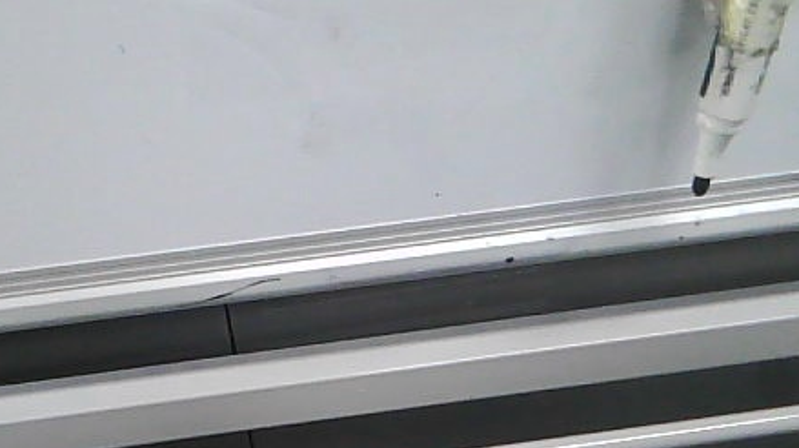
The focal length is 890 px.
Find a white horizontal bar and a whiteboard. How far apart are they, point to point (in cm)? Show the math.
White horizontal bar: pixel (131, 408), depth ≈ 30.3 cm
Whiteboard: pixel (19, 73), depth ≈ 24.0 cm
Gap across the image ≈ 9.9 cm
Depth gap = 30.3 - 24.0 = 6.3 cm
Straight-line distance = √(gap across the image² + depth gap²) = √(9.9² + 6.3²) = 11.7 cm
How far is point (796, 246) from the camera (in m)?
0.304
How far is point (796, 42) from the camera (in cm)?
26.2
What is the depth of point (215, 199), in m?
0.268
